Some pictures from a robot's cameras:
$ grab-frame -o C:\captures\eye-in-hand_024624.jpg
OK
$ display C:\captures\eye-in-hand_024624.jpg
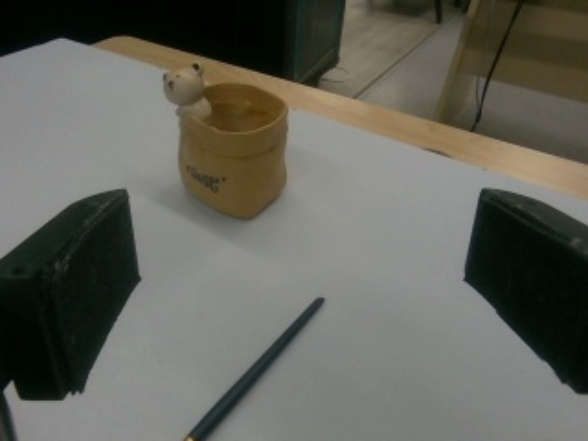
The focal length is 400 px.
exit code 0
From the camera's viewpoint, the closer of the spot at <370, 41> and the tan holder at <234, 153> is the tan holder at <234, 153>.
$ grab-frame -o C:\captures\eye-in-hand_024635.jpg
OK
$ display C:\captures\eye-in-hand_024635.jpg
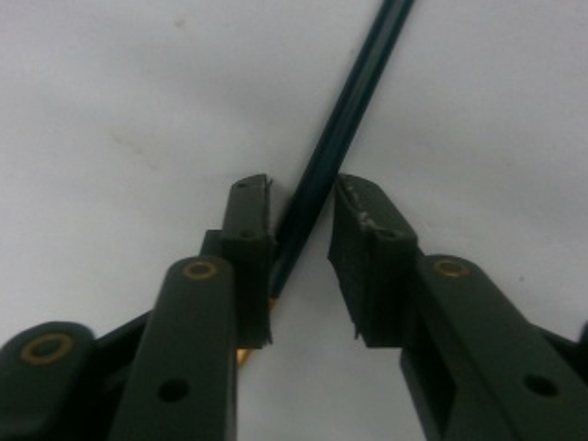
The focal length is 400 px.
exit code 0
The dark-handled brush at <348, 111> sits 9.7 centimeters from the camera.
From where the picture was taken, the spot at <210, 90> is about 9.9 centimeters away.
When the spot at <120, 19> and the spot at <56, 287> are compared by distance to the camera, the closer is the spot at <120, 19>.
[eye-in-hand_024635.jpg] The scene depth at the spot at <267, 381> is 12.7 centimeters.
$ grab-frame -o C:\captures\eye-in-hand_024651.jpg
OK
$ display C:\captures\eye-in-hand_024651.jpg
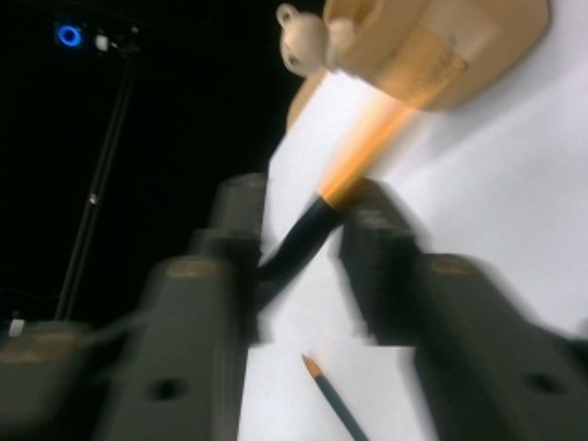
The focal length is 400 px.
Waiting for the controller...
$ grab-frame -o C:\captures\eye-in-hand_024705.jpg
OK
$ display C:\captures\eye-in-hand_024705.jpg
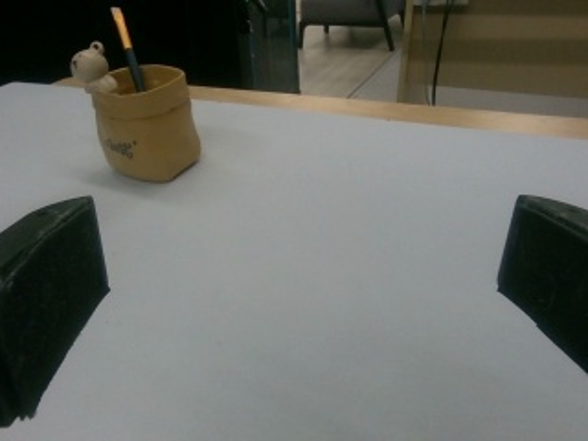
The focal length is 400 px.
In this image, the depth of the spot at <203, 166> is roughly 35.1 centimeters.
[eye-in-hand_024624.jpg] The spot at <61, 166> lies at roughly 34.4 centimeters from the camera.
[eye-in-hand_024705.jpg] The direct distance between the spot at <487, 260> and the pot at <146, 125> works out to 25.1 centimeters.
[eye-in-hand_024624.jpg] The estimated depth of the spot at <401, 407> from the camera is 20.8 centimeters.
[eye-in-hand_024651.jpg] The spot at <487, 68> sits 18.4 centimeters from the camera.
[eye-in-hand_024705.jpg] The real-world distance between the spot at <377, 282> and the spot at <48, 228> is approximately 18.2 centimeters.
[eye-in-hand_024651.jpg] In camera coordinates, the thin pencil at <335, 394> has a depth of 28.5 centimeters.
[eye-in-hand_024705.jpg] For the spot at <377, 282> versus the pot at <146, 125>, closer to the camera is the spot at <377, 282>.
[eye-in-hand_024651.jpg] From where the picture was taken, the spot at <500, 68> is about 18.4 centimeters away.
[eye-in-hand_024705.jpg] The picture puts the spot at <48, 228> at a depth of 7.0 centimeters.
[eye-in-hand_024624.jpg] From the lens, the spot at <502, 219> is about 8.8 centimeters away.
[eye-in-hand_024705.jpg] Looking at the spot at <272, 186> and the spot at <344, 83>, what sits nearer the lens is the spot at <272, 186>.
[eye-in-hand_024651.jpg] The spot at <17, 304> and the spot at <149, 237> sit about 36.2 centimeters from each other.
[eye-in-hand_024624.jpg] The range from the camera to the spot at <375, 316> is 24.8 centimeters.
